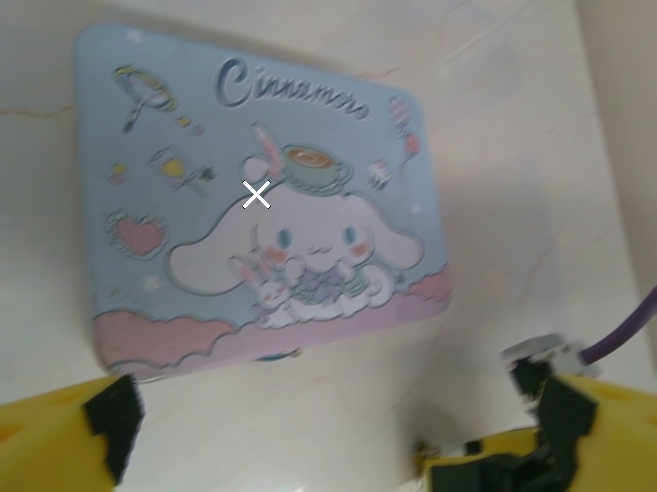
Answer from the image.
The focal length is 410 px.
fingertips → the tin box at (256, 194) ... 98 millimeters
